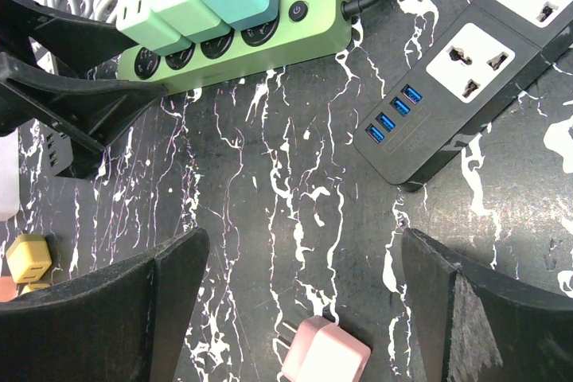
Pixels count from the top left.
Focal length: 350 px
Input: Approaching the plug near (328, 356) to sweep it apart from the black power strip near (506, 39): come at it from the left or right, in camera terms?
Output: Right
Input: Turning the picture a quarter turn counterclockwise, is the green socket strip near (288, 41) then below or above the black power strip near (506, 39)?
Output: Below
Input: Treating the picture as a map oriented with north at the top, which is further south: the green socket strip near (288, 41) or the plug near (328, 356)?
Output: The plug
